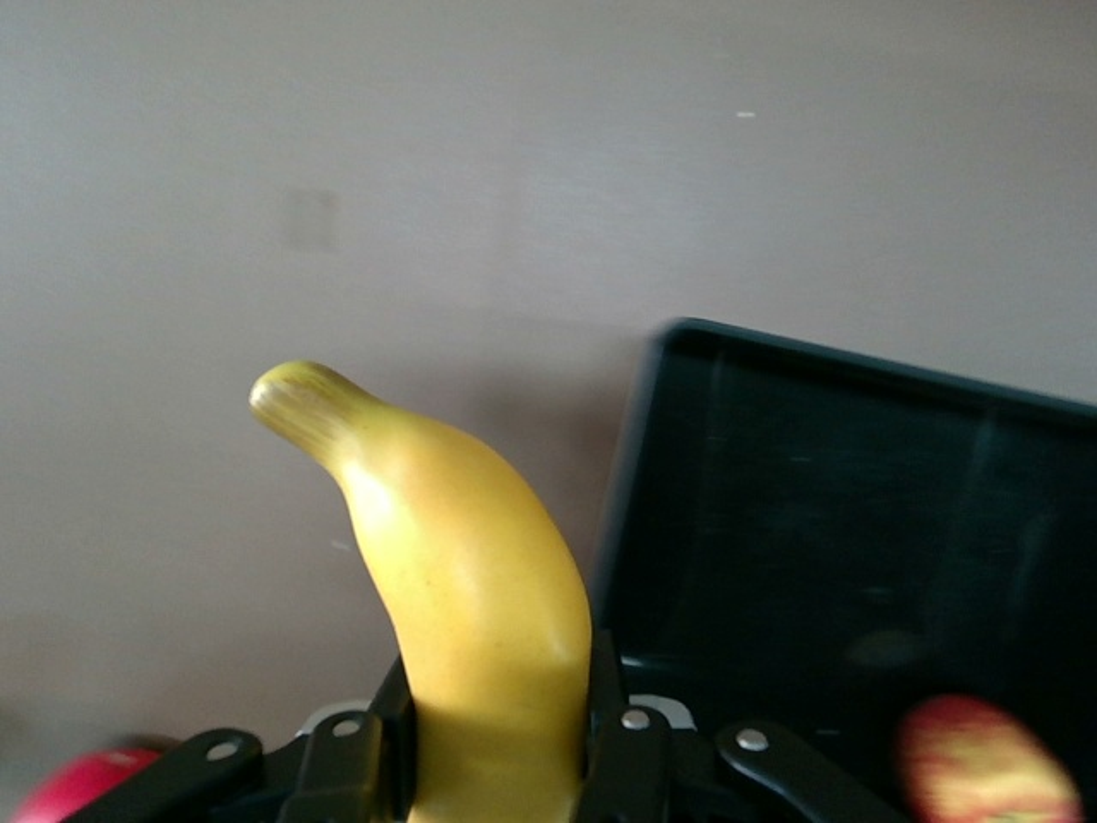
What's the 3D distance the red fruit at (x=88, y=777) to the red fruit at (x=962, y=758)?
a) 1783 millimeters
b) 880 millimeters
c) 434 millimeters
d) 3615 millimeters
c
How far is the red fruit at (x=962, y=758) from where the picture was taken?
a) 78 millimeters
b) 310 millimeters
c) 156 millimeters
b
